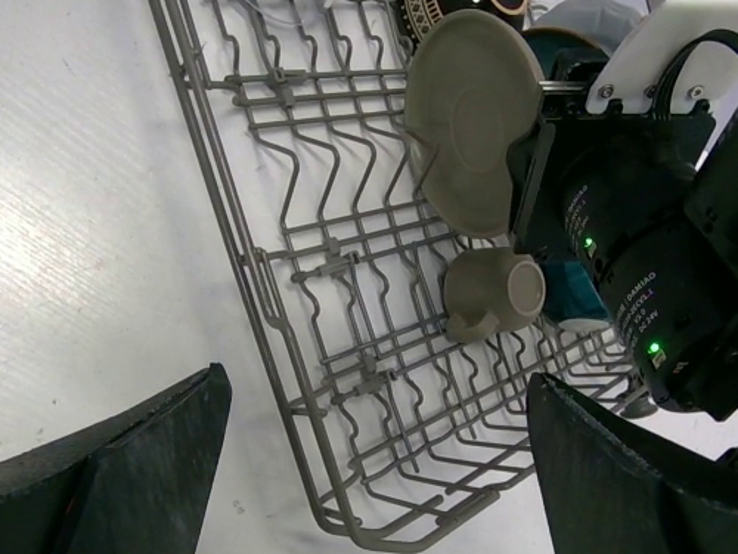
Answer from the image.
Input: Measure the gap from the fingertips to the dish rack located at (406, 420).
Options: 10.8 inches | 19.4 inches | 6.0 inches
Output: 10.8 inches
